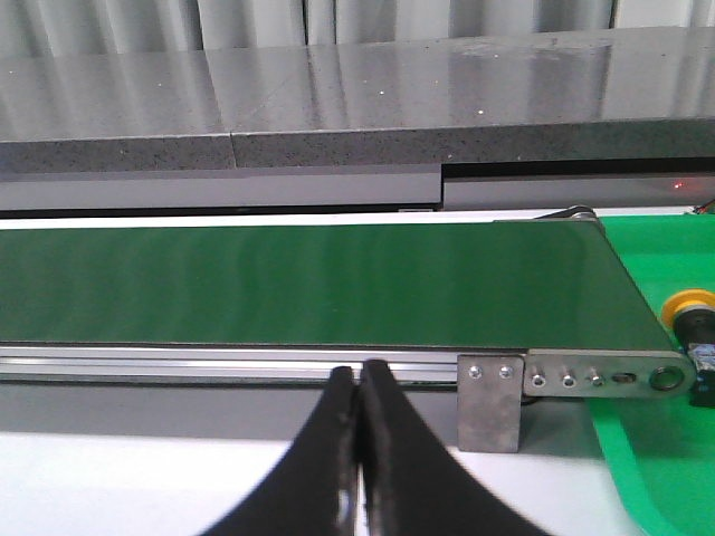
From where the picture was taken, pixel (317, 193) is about 0.608 metres away.
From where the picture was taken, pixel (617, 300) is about 0.314 metres away.
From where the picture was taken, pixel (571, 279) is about 0.336 metres away.
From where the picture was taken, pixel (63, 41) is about 1.193 metres away.
